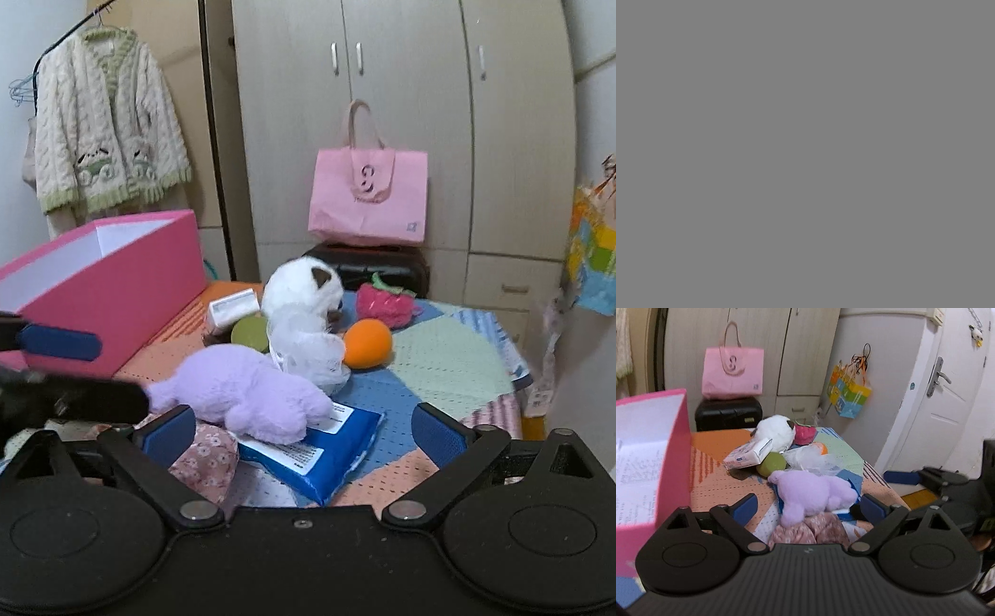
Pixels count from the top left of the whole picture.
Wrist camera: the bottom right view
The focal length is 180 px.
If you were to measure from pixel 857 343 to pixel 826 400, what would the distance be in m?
0.466

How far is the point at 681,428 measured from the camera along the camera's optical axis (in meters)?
0.208

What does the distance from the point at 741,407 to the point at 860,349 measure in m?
0.733

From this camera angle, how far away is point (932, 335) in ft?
1.637

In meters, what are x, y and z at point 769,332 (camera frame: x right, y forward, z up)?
(-0.210, 0.814, 0.690)

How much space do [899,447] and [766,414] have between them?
845 mm

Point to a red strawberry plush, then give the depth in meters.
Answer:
(804, 433), 0.372 meters

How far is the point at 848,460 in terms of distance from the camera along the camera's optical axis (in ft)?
1.231

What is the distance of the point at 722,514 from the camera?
83mm

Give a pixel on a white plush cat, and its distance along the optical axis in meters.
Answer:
(777, 431), 0.294 meters

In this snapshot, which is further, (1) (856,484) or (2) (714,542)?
(1) (856,484)

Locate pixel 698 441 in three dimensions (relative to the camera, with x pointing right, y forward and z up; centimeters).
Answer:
(-22.9, 32.0, 2.7)

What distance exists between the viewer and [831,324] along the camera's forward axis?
935mm

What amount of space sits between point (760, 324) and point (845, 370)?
0.541 metres

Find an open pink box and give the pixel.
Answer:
[651,455]

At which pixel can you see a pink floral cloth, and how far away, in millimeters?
[810, 530], 186 millimeters

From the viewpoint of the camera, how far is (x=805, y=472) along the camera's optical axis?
0.743ft

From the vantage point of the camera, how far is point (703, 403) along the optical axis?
2.544ft

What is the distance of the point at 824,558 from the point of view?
5.4 cm

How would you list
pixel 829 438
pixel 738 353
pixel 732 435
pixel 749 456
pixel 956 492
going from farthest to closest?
pixel 738 353 → pixel 829 438 → pixel 732 435 → pixel 749 456 → pixel 956 492

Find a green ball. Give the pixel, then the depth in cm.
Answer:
(771, 464), 26.0 cm

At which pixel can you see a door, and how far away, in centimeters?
[947, 391], 73.3 centimeters

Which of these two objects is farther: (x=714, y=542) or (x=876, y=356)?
(x=876, y=356)
